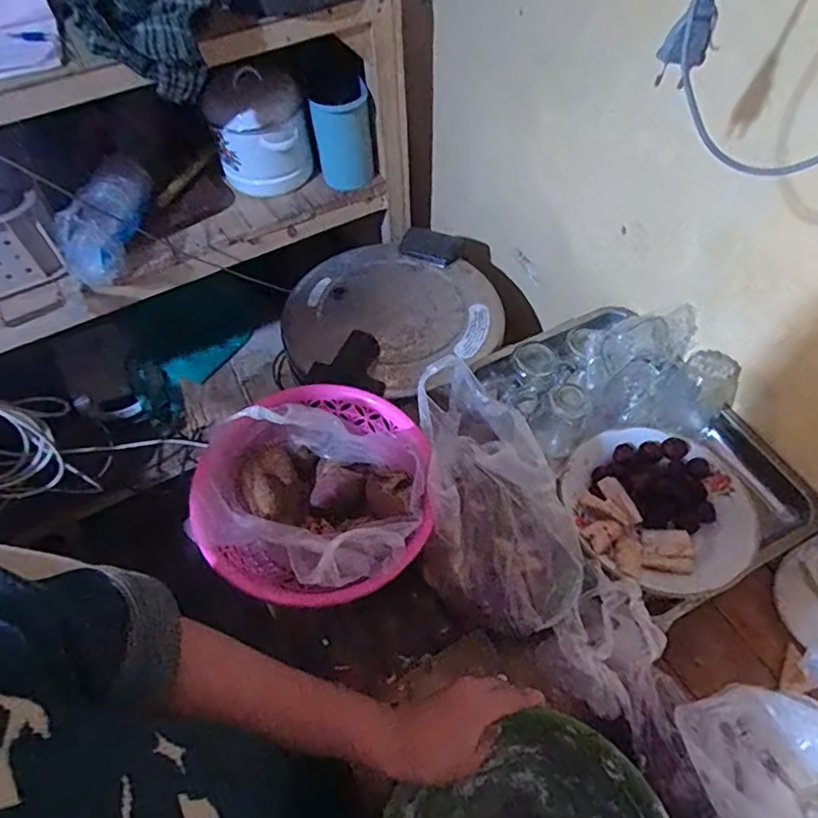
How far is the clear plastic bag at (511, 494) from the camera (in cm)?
63.0
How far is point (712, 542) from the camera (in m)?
0.633
